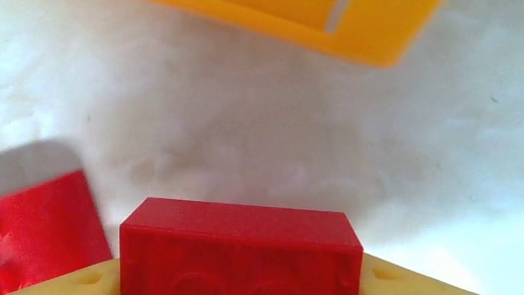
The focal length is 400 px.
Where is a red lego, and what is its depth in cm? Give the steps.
Location: (230, 285)
Endpoints: (122, 281), (358, 281)
Apparent span = 358 − 122 = 236 px
True span ≈ 4.7 cm
Depth = focal length × true span ÷ apparent span = 400 × 4.7 ÷ 236 = 8.0 cm
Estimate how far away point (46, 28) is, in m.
0.12
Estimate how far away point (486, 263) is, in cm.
11.4
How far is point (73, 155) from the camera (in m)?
0.12
